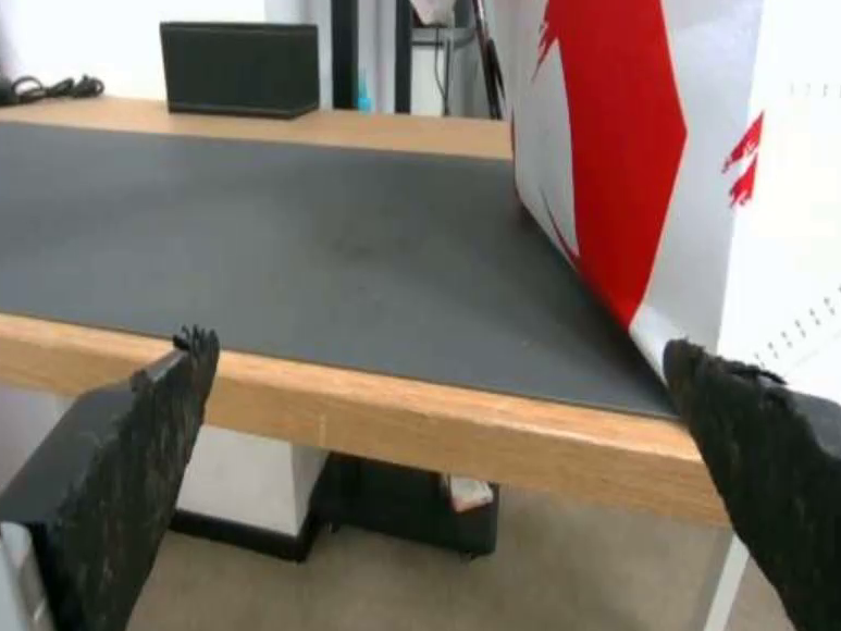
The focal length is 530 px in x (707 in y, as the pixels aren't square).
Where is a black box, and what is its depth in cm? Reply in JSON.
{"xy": [224, 69], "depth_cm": 75.4}
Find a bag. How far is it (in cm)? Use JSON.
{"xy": [714, 109], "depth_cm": 17.0}
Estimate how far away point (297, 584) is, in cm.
122.7
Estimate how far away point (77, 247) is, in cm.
34.2
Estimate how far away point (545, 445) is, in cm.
19.7
